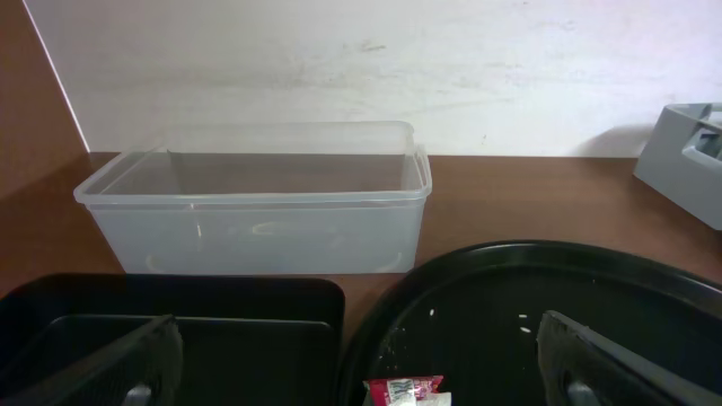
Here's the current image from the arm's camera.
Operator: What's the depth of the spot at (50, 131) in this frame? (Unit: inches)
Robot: ~22.6 inches
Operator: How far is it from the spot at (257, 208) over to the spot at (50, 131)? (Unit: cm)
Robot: ~50.1 centimeters
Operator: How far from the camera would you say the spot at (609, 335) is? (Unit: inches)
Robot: ~11.5 inches
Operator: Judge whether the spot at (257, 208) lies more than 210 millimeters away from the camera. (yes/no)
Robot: yes
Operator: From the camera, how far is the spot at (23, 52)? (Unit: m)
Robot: ~0.530 meters
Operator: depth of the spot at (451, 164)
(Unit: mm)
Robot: ~589 millimeters
